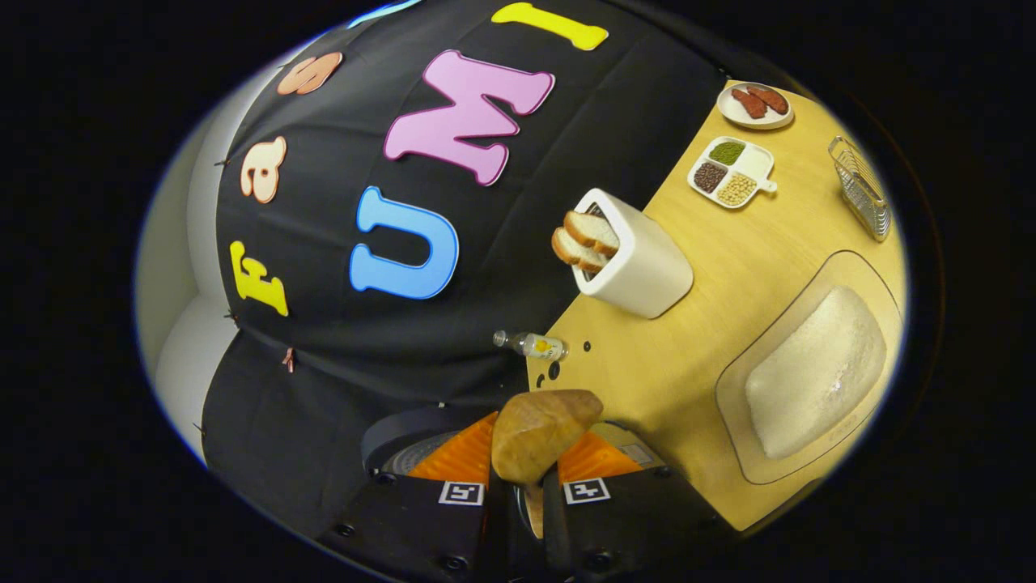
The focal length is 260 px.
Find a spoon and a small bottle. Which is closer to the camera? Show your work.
Spoon: pixel (541, 434), depth ≈ 8.2 cm
Small bottle: pixel (534, 346), depth ≈ 60.5 cm
Comparison: 8.2 < 60.5
Answer: spoon
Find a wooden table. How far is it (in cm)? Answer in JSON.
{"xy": [689, 341], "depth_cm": 34.0}
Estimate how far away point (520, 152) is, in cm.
50.4
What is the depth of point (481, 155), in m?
0.501
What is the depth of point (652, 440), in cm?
32.0
